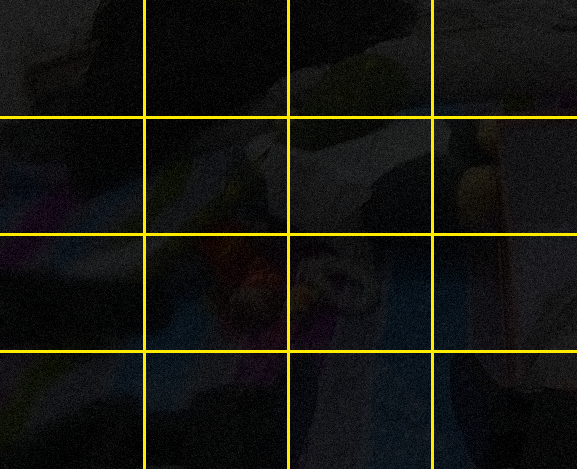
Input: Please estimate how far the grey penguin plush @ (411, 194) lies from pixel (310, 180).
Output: 0.104 m
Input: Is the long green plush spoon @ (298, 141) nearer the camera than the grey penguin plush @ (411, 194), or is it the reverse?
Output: the grey penguin plush
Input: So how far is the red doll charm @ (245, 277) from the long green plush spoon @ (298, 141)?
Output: 0.143 m
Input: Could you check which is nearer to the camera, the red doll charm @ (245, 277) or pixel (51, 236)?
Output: the red doll charm @ (245, 277)
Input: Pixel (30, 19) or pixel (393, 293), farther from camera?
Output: pixel (30, 19)
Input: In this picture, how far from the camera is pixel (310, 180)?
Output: 0.532 m
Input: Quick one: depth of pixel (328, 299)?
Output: 0.500 m
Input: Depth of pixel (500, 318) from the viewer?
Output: 0.430 m
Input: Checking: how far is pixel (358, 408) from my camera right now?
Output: 0.391 m
